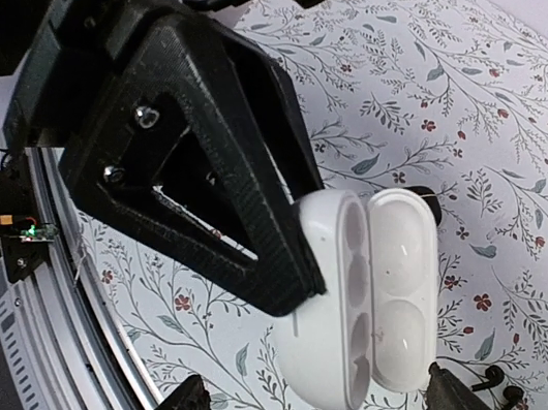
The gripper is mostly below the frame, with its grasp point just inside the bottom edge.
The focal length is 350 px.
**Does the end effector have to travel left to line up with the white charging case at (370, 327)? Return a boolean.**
False

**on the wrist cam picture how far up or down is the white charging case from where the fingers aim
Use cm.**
up by 1.6

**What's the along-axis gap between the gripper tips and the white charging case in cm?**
1.1

